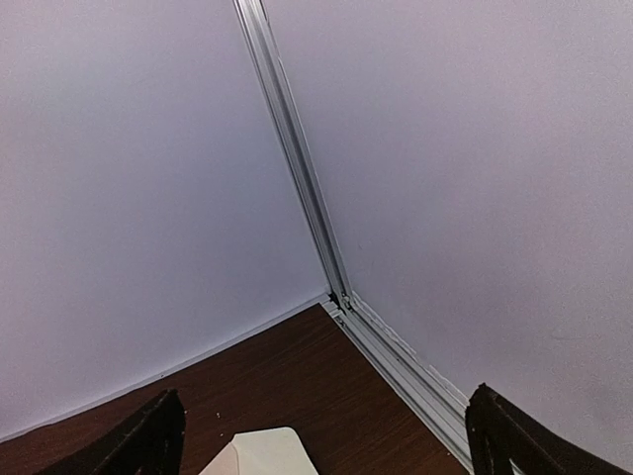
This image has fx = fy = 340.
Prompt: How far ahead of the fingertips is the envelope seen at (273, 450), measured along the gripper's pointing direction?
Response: Approximately 0.141 m.

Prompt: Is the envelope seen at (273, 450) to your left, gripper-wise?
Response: yes

